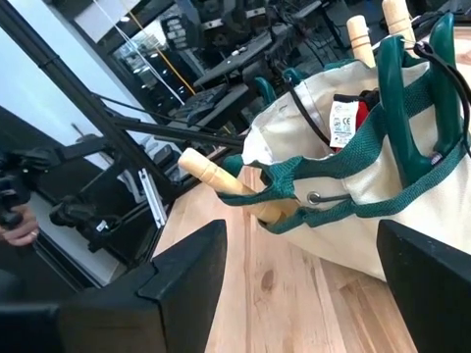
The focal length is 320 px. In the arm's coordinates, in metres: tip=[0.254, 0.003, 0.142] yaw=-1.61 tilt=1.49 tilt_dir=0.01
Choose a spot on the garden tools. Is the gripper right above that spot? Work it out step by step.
Garden tools: at (360, 39)
Spot straight below the gripper: below the picture
Error right in the picture ≈ 0.081 m
Error up in the picture ≈ 0.226 m
Picture right, in the arm's axes = (cos(yaw), sin(yaw)) = (cos(-1.61), sin(-1.61)) = (-0.039, -0.999)
Picture up, in the arm's axes = (-sin(yaw), cos(yaw)) = (0.999, -0.039)
Move = error right × picture right + error up × picture up = 0.081 × (-0.039, -0.999) + 0.226 × (0.999, -0.039) = (0.223, -0.090) m
Target = tip + move = (0.254, 0.003) + (0.223, -0.090) = (0.477, -0.087) m
Length of the move = √(0.223² + (-0.090)²) = 0.240 m
Lined up (within 0.02 m)? 0.240 ≥ 0.02, so no
